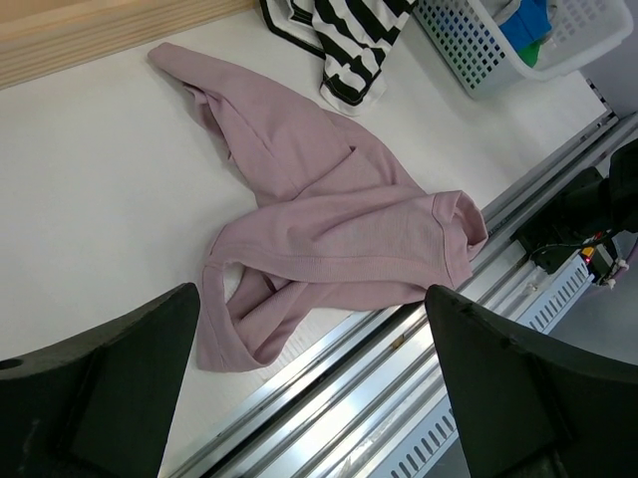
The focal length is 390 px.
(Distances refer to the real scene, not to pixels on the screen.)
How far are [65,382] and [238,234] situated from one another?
29.1 centimetres

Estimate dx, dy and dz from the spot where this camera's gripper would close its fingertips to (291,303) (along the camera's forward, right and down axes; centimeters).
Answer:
(20.8, -2.5, 3.6)

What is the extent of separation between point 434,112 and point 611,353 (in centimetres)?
38.9

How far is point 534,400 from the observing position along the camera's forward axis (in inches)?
3.01

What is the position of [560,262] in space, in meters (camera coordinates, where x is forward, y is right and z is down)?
(0.496, 0.309, 0.025)

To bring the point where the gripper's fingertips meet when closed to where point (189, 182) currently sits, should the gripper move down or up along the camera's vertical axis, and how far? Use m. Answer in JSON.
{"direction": "up", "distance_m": 0.078}

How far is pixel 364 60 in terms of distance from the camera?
0.463 m

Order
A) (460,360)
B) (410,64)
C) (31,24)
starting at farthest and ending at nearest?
(410,64) > (31,24) > (460,360)

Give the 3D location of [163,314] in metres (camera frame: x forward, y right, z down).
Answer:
(0.113, -0.046, 0.021)

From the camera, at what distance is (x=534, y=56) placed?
1.783ft

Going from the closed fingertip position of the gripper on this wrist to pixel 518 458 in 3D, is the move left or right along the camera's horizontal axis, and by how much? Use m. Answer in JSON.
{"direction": "right", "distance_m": 0.045}

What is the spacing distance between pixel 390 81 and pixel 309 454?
1.436 ft

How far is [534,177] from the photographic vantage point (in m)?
0.537

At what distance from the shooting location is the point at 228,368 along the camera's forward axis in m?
0.334

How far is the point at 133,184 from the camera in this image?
0.362 m

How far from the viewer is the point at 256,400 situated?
0.348m

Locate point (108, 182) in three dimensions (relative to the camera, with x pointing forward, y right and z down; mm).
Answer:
(355, -196, -55)

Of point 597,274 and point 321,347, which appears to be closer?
point 321,347

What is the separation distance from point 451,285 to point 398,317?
65 millimetres

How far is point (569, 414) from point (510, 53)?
461 millimetres

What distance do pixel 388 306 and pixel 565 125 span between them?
0.430 metres

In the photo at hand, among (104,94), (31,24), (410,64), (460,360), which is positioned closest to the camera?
(460,360)

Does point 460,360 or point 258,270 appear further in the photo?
point 258,270

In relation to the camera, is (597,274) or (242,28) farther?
(597,274)

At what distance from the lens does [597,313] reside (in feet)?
1.667

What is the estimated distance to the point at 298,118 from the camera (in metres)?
0.411

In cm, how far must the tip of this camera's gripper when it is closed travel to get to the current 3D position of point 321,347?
24.4
